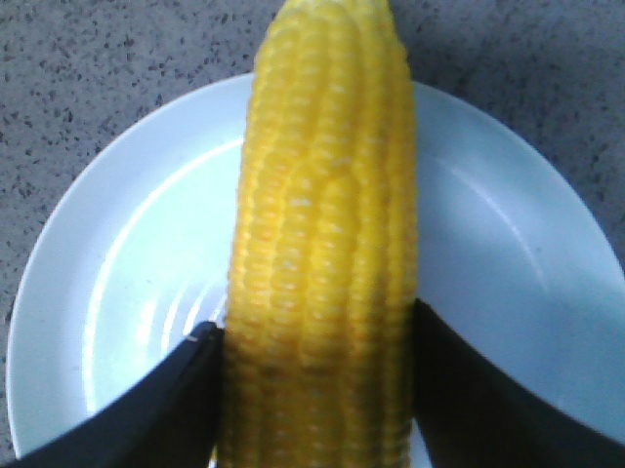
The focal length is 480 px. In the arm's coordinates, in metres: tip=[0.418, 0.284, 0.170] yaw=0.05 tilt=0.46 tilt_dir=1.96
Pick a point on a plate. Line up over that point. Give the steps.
Plate: at (521, 273)
Spot straight below the gripper: (321, 354)
Error right in the picture ≈ 0.056 m
Error up in the picture ≈ 0.017 m
Picture right, in the arm's axes = (cos(yaw), sin(yaw)) = (cos(0.05), sin(0.05)) = (0.999, 0.050)
Picture up, in the arm's axes = (-sin(yaw), cos(yaw)) = (-0.050, 0.999)
Move = error right · picture right + error up · picture up = 0.056 · (0.999, 0.050) + 0.017 · (-0.050, 0.999) = (0.055, 0.020) m
Target = tip + move = (0.418, 0.284) + (0.055, 0.020) = (0.473, 0.304) m
Distance to move = √(0.055² + 0.020²) = 0.059 m
Already lined up (within 0.02 m)? 0.059 ≥ 0.02, so no
